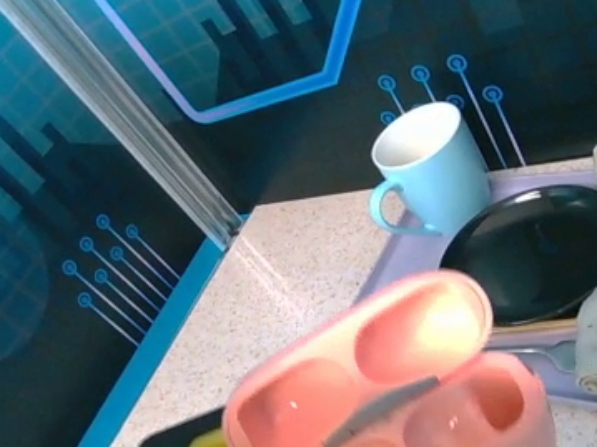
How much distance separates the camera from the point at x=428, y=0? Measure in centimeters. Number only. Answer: 56.6
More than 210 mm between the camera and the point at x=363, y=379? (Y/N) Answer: N
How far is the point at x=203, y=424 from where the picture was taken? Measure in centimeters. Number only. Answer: 15.0
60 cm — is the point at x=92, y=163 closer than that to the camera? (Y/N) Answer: N
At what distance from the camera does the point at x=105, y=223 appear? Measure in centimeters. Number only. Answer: 80.5
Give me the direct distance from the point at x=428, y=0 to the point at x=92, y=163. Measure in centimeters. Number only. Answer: 44.5
